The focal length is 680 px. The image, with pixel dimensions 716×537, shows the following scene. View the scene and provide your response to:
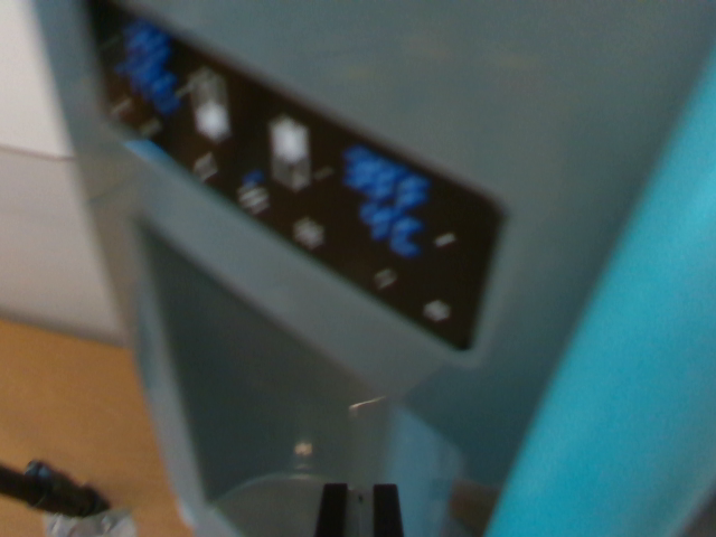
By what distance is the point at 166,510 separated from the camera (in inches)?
20.24

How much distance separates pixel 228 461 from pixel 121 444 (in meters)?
0.27

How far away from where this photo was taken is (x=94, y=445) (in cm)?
54.3

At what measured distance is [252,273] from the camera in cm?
21.9

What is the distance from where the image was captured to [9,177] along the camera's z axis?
515mm

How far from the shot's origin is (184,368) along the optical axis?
0.25m

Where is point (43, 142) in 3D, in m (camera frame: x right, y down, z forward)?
(-0.224, -0.093, 0.484)

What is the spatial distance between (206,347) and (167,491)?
0.32m

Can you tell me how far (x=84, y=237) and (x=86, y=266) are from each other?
0.113 ft

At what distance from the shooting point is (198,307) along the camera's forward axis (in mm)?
234

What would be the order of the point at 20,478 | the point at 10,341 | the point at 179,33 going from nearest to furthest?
the point at 179,33 < the point at 20,478 < the point at 10,341

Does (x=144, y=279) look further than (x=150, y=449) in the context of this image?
No

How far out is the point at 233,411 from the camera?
28.9 centimetres

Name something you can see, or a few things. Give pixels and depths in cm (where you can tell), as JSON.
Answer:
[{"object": "grey-blue fridge door", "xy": [537, 101]}, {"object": "black control panel", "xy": [302, 179]}, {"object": "wooden floor", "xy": [67, 414], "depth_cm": 56.0}]

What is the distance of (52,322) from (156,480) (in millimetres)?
204

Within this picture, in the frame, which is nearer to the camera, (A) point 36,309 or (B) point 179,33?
(B) point 179,33

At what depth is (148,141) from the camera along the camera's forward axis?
0.604 feet

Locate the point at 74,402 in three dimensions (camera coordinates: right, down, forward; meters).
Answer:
(-0.238, 0.104, 0.568)
